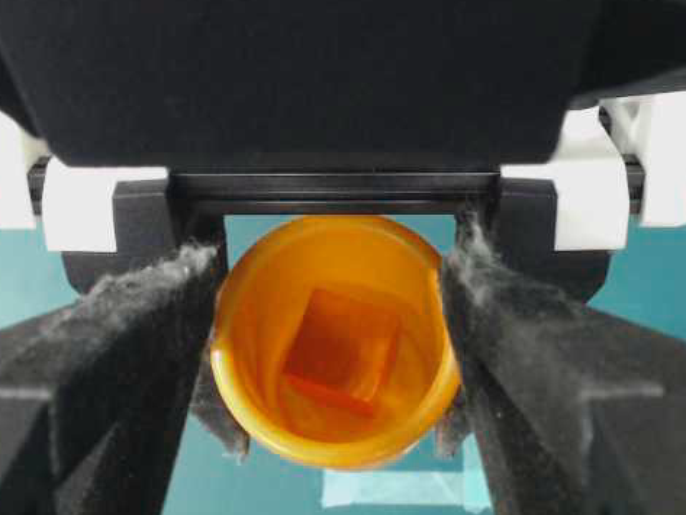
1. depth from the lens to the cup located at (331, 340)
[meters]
0.169 m
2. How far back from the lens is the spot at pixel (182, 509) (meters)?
0.355 m
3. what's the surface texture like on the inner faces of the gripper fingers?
Rough, fuzzy and worn
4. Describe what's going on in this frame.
A wrist or hand-held gripper is looking down at an orange cup positioned between its two dark fingers. A reddish-orange block sits inside the cup. The surface underneath is teal, with a pale strip of what looks like tape near the bottom edge.
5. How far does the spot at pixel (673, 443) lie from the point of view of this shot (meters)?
0.080 m
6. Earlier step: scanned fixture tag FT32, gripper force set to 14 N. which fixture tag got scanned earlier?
The fixture tag scanned earlier was FT32.
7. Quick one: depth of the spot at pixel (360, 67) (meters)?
0.084 m
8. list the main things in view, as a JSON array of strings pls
["orange cup", "reddish-orange block", "black gripper fingers", "black rail", "white gripper parts", "teal surface", "pale tape-like strip"]
